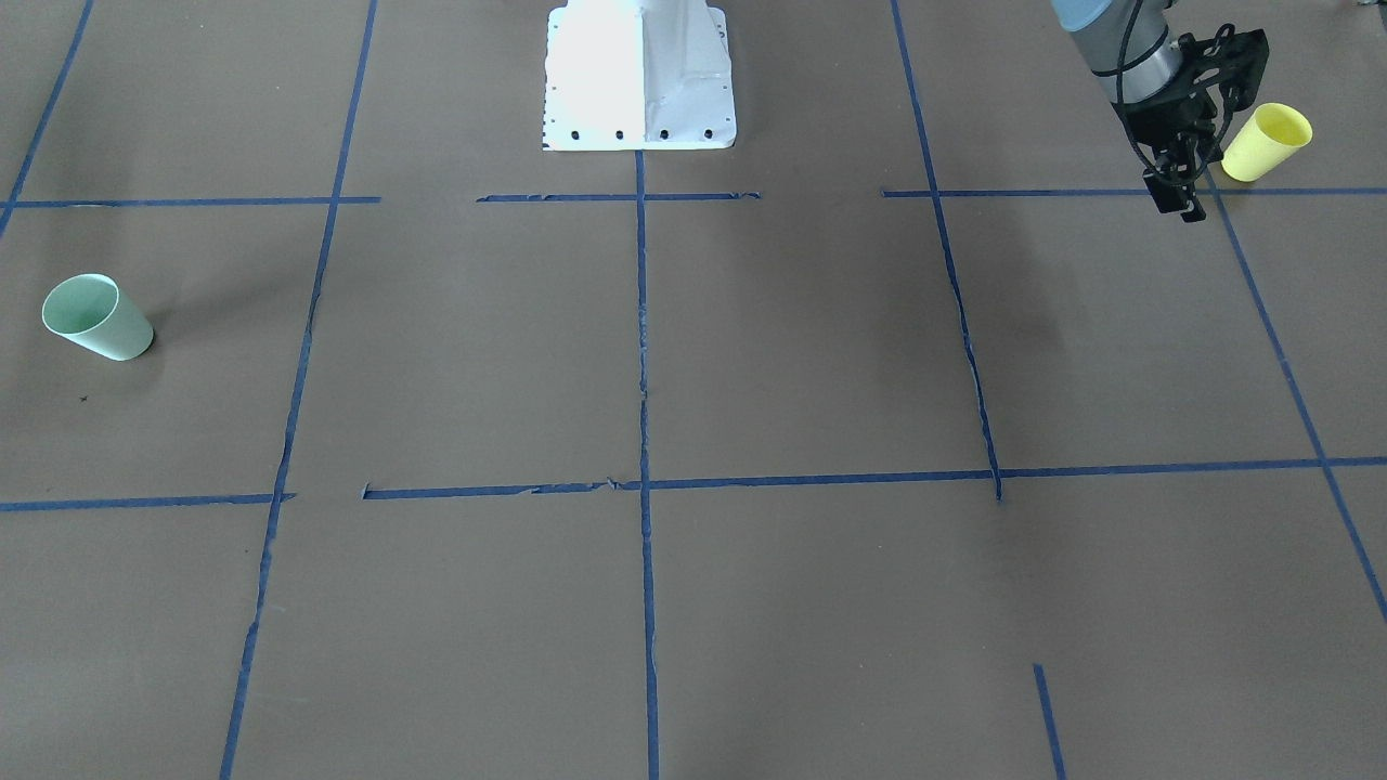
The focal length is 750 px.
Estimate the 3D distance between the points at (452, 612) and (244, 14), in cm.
94.0
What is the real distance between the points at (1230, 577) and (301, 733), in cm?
97.9
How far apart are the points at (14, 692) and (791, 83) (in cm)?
115.0
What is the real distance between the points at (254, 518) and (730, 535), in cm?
51.3
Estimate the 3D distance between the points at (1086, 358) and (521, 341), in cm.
69.3
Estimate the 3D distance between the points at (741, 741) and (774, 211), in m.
0.647
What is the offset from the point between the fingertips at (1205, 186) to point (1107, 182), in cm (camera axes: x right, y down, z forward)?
-1.2, -5.7, 18.2
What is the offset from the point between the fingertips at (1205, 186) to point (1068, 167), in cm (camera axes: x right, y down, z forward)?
-6.1, -8.2, 19.3
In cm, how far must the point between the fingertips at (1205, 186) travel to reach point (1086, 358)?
22.9
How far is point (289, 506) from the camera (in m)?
0.809
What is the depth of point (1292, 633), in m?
0.796
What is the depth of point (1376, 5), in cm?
119.0
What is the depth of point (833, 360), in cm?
90.9
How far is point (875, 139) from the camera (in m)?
1.056
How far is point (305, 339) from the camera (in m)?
0.888
